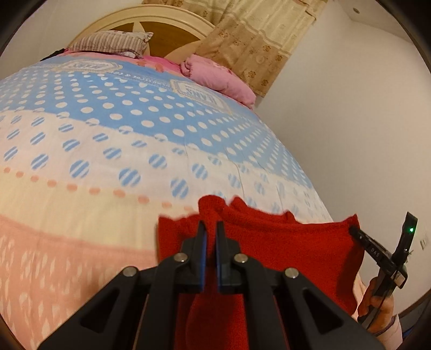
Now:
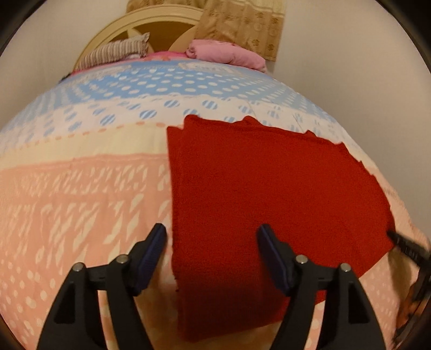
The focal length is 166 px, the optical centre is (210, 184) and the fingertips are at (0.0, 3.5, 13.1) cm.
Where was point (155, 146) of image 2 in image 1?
[138, 239]
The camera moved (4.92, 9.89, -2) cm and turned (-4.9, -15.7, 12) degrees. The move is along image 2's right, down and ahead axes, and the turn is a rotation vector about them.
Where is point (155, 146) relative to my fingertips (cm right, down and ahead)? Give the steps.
Match in image 1: (138, 239)
Lens distortion: too large to triangulate
Depth by eye: about 18.8 cm
Right of the camera: about -6.6 cm
Down from the camera: about -4.5 cm
From the fingertips = (right, down, depth) - fingertips = (-6.6, -4.5, 18.8) - (0.0, 3.5, 13.1) = (-6.6, -8.0, 5.7) cm
Between the fingers? no
